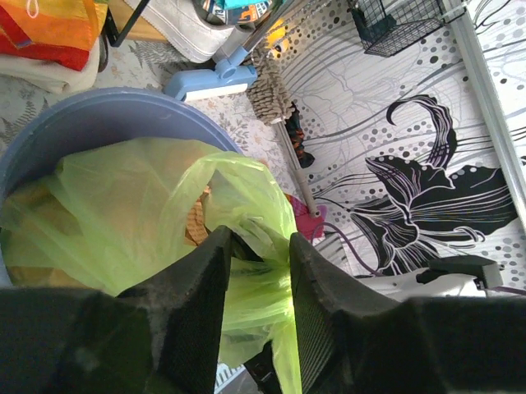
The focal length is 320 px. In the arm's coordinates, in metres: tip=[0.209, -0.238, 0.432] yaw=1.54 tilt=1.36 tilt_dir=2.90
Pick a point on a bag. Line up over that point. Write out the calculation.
Bag: pixel (256, 283)
Where the gripper would land: (259, 234)
Offset right in the image ≈ 0.004 m
Offset up in the image ≈ -0.022 m
Image right, in the arm's axes = (cos(yaw), sin(yaw)) = (cos(1.54), sin(1.54)) = (0.031, 1.000)
Image up, in the arm's axes = (-sin(yaw), cos(yaw)) = (-1.000, 0.031)
Move = offset right × image right + offset up × image up = 0.004 × (0.031, 1.000) + (-0.022) × (-1.000, 0.031) = (0.022, 0.003) m
Goal = tip + move = (0.209, -0.238) + (0.022, 0.003) = (0.231, -0.235) m
Length of the move = √(0.022² + 0.003²) = 0.022 m
Lined up already (within 0.02 m)? 0.022 ≥ 0.02, so no
